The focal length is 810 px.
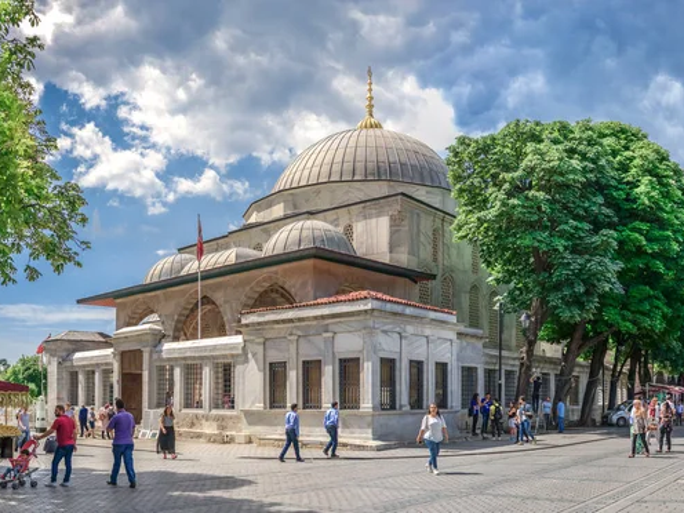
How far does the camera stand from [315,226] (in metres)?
34.6

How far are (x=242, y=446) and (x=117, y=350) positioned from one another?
10334 mm

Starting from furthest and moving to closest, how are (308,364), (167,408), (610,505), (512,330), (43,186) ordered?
(512,330)
(308,364)
(167,408)
(43,186)
(610,505)

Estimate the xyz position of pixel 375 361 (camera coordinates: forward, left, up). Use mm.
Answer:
(23717, -993, -3102)

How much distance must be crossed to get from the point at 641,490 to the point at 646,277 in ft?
69.1

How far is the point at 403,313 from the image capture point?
24778mm

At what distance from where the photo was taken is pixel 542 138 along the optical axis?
106ft

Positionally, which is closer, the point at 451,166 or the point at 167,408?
the point at 167,408

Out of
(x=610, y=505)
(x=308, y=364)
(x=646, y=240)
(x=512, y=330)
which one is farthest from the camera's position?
(x=512, y=330)

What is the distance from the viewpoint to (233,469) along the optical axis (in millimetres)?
18207

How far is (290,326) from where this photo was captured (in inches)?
1011

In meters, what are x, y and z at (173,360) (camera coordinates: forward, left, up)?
(30.34, 6.35, -3.91)

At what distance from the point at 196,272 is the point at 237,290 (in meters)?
2.85

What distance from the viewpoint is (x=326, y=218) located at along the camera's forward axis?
4085cm

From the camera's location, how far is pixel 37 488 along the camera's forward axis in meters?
14.9

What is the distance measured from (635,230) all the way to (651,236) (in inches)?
29.3

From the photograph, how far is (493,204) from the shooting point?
31568mm

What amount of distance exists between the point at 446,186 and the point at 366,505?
113ft

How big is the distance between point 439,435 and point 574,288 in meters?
14.6

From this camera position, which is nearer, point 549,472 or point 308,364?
point 549,472

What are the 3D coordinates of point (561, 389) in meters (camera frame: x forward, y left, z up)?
(33.70, -9.19, -5.56)

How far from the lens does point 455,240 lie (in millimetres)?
33804

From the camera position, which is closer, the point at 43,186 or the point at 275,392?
the point at 43,186
